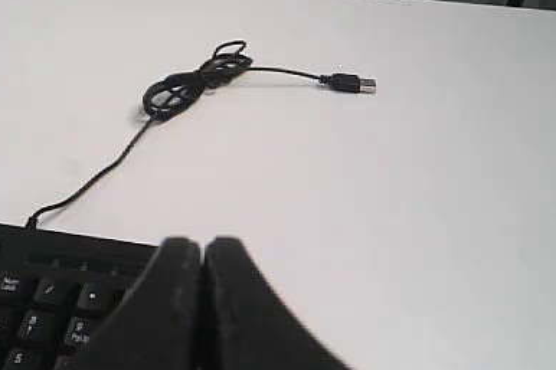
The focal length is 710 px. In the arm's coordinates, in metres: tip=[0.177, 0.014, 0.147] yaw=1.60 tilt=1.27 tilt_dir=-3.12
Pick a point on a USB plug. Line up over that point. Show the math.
USB plug: pixel (350, 82)
Spot straight below the gripper: below the image
Gap right in the image: about 0.127 m
Gap up in the image: about 0.351 m
Image right, in the arm's axes = (cos(yaw), sin(yaw)) = (cos(1.60), sin(1.60)) = (-0.029, 1.000)
Image up, in the arm's axes = (-sin(yaw), cos(yaw)) = (-1.000, -0.029)
Move = gap right * image right + gap up * image up = 0.127 * (-0.029, 1.000) + 0.351 * (-1.000, -0.029) = (-0.355, 0.117) m
Target = tip + move = (0.177, 0.014) + (-0.355, 0.117) = (-0.178, 0.131) m
Distance to move = sqrt((-0.355)^2 + 0.117^2) = 0.374 m
Already lined up (within 0.02 m)? 0.374 >= 0.02, so no
